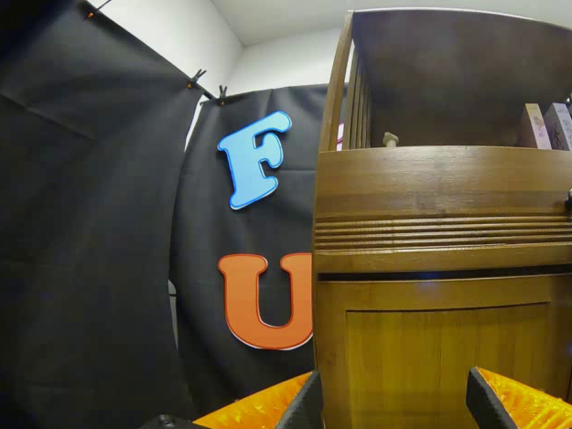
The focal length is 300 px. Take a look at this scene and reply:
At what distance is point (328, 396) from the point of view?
9.43 inches

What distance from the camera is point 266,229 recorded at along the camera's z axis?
0.792 meters

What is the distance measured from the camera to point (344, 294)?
10.01 inches

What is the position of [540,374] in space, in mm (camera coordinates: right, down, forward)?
(234, 183, 163)

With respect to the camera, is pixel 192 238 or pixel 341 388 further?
pixel 192 238

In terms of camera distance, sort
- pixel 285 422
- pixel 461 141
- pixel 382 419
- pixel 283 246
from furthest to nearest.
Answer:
pixel 283 246, pixel 461 141, pixel 382 419, pixel 285 422

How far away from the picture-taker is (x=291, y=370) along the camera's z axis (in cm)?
66.5

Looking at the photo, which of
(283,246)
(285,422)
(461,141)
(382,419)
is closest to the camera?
(285,422)

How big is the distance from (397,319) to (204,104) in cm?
98.4

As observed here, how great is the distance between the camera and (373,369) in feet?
0.759

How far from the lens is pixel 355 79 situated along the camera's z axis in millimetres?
483

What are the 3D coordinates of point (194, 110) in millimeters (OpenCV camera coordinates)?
(-324, -370, 862)

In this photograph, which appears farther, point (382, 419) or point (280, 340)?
point (280, 340)

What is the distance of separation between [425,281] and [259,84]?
1.596 m

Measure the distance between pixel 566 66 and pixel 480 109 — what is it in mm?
279

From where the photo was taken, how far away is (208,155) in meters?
0.879

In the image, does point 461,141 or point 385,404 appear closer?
point 385,404

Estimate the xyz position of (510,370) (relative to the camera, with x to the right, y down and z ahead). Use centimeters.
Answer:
(20.0, 17.4, 17.9)

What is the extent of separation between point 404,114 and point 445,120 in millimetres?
106

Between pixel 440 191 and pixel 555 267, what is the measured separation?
5.88 inches

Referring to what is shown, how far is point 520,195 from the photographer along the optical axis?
0.217m

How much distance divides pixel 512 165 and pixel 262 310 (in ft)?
2.221

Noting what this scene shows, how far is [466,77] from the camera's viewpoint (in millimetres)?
517
